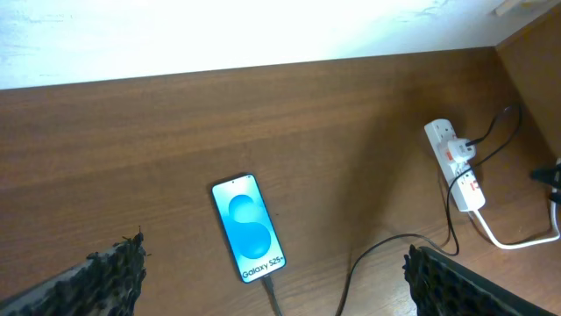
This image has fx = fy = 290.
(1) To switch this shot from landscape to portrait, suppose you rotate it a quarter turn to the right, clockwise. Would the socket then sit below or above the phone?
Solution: below
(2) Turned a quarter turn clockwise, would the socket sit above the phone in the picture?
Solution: no
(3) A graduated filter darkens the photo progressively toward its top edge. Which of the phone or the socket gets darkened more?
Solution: the socket
